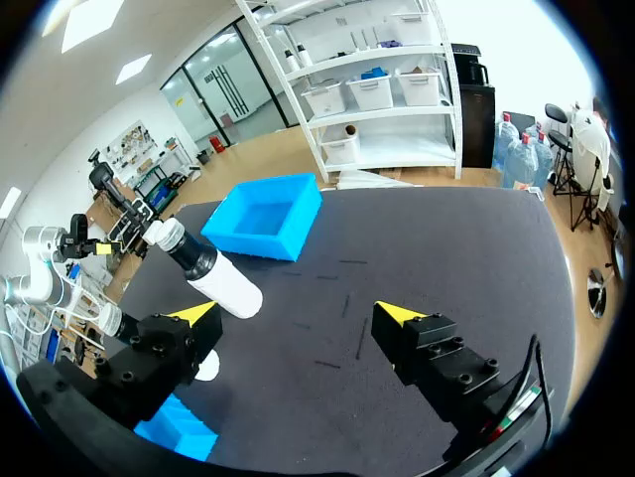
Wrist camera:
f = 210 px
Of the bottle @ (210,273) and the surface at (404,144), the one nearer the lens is the bottle @ (210,273).
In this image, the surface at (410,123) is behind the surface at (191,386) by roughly 121.3 cm.
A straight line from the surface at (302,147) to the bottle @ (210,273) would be 263.3 cm long.
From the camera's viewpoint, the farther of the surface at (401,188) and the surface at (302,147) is the surface at (302,147).
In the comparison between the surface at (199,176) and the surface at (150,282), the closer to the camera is the surface at (150,282).
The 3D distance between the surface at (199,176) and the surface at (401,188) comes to 404.9 cm.
